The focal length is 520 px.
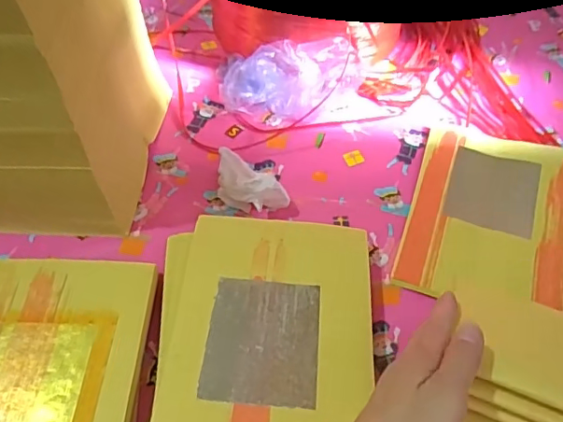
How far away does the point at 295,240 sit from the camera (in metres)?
0.48

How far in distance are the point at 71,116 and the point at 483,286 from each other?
0.39 meters

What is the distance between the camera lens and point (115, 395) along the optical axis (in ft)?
1.28

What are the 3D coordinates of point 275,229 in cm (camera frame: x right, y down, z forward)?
(-0.5, 1.7, 48.4)

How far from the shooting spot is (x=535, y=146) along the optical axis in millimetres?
589

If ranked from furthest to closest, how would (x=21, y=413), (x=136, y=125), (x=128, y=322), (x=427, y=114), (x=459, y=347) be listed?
(x=427, y=114), (x=136, y=125), (x=128, y=322), (x=21, y=413), (x=459, y=347)

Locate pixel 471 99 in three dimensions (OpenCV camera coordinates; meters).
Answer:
(0.239, -0.140, 0.653)

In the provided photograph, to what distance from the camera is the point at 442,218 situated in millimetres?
537

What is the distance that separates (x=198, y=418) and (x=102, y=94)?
29.4cm

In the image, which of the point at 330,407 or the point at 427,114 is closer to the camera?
the point at 330,407

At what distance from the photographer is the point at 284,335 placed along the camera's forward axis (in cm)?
42.0

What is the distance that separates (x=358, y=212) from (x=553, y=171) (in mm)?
221

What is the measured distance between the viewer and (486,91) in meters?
0.66

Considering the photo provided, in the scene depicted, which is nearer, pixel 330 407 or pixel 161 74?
pixel 330 407

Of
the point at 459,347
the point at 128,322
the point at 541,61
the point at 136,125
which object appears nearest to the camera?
the point at 459,347

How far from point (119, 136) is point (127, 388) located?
244mm

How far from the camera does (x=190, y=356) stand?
0.41m

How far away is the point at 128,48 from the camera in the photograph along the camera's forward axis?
0.54 metres

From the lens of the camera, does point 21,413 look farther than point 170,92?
No

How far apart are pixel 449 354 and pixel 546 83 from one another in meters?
0.51

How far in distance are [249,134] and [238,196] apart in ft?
0.34

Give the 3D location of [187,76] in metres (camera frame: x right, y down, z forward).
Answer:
(-0.122, -0.175, 0.678)

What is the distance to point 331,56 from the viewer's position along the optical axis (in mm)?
626
